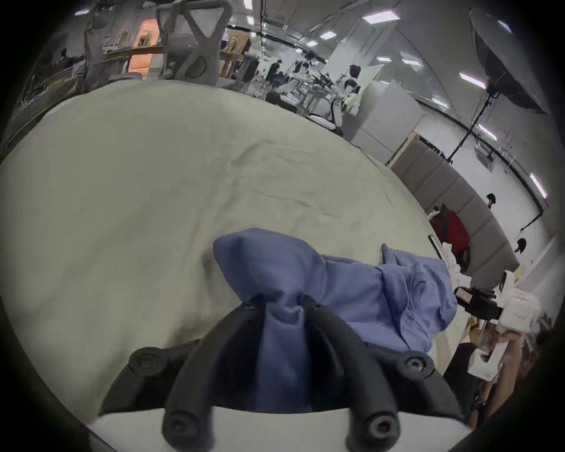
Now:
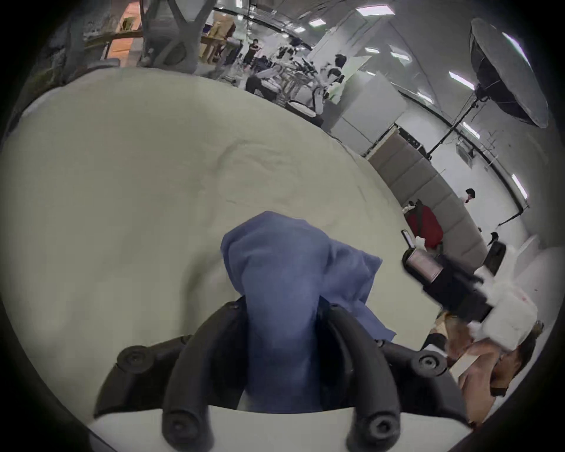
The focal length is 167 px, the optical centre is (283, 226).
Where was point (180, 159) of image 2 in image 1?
[201, 150]
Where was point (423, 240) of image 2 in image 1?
[450, 246]
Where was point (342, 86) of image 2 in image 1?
[359, 97]
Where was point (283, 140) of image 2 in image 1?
[303, 143]
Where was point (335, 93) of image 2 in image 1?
[353, 104]
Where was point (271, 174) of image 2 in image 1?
[290, 168]
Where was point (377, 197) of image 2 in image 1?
[401, 201]
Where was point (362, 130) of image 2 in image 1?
[382, 140]
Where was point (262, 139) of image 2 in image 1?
[281, 140]
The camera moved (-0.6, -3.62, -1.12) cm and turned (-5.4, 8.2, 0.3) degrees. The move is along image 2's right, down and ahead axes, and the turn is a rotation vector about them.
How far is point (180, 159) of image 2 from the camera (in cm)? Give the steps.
Same point in image 1: (201, 150)
Lens distortion: too large to triangulate
Estimated depth ≈ 18.7 cm
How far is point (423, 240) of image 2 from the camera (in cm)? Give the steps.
Same point in image 1: (450, 246)
Lens distortion: too large to triangulate
Estimated depth ≈ 64.4 cm
